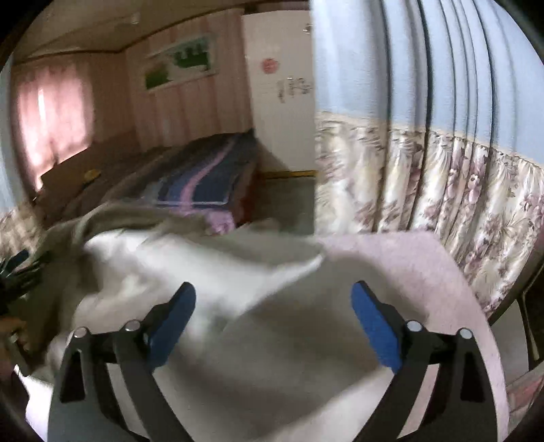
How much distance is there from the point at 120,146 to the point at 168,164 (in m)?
1.687

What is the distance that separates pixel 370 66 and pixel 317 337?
413 mm

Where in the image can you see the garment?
(190,258)

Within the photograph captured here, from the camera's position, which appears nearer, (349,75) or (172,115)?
(349,75)

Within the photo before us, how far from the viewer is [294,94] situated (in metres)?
2.008

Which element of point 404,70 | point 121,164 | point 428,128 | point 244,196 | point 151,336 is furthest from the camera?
point 121,164

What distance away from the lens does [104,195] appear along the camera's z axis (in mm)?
1433

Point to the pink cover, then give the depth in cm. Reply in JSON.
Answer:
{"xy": [407, 271], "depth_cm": 31.3}

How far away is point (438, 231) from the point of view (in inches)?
15.72

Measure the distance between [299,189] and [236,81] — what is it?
1.785 meters

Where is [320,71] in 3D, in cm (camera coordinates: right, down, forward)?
(9.4, -30.0, 32.8)

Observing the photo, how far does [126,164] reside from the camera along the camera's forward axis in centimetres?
224.9

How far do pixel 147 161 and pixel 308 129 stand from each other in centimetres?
197.6

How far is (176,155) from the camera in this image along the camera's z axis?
6.773 ft

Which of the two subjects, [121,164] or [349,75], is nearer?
[349,75]

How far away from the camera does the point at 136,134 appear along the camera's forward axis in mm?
2815

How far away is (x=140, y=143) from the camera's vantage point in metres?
2.921

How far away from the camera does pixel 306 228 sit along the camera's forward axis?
167.9 cm

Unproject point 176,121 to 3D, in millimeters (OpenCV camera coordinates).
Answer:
(-1493, -1585, 2741)
